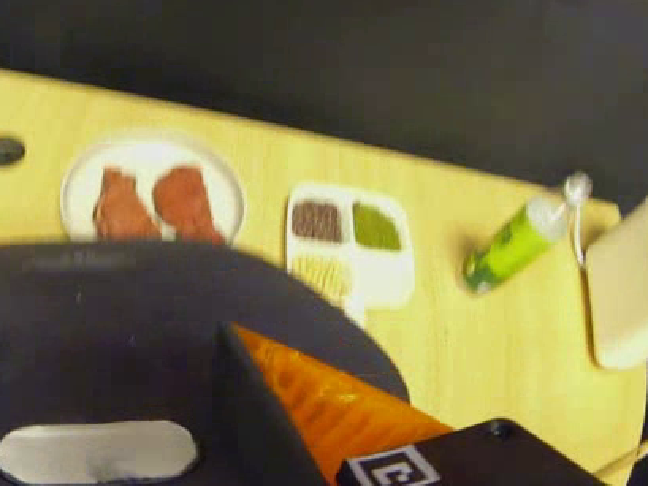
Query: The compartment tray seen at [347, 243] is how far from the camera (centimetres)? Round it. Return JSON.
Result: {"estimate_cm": 59}
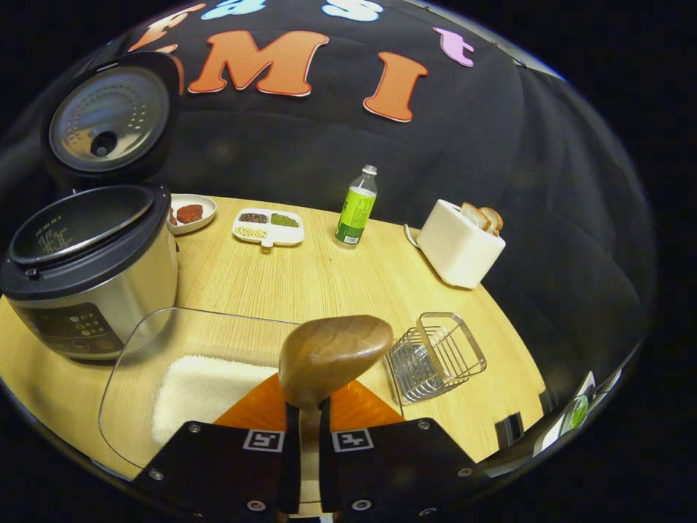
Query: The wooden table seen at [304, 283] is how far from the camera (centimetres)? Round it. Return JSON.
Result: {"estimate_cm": 38}
